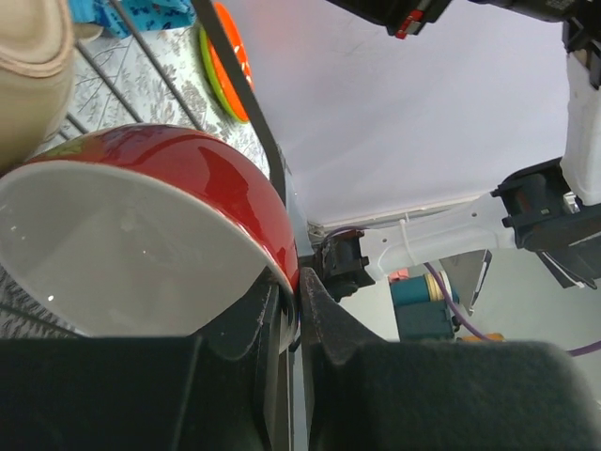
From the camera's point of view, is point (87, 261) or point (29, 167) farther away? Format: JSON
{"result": "point (87, 261)"}

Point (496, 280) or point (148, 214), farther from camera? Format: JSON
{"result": "point (496, 280)"}

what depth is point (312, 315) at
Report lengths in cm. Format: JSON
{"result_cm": 9.3}

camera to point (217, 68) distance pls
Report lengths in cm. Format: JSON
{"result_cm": 44.8}

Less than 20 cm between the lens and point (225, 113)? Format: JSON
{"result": false}

